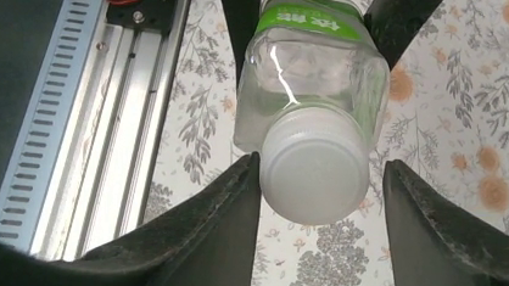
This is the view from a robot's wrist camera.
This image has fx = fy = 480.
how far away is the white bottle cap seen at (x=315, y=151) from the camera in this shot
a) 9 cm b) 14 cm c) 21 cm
b) 14 cm
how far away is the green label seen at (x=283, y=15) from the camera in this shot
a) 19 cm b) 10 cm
a) 19 cm
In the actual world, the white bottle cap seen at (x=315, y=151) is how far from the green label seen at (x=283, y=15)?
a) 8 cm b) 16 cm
a) 8 cm
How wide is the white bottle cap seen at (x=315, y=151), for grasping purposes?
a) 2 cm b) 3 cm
b) 3 cm
